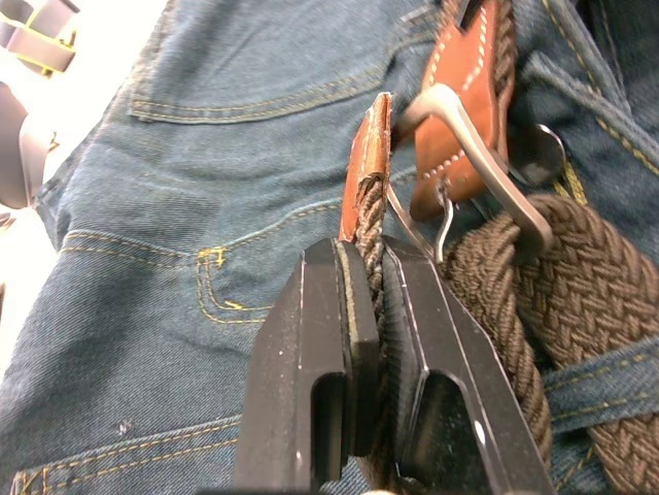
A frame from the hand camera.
Q1. Estimate how far from the lens the silver buckle near (x=477, y=151) is.
A1. 9.1 cm

Q2. Is the point at (x=557, y=27) set back farther from the camera than the point at (x=377, y=364)? Write 1 for yes and 0 for no.
A2. 1

Q3. I need to know which of the point at (x=319, y=136) and the point at (x=434, y=64) is farther from the camera.
A3. the point at (x=319, y=136)

Q4. Which is the far one, the point at (x=386, y=73) or the point at (x=357, y=20)?
A4. the point at (x=357, y=20)

Q5. From this vantage point, how far off is the point at (x=367, y=83)?
A5. 17.1 cm

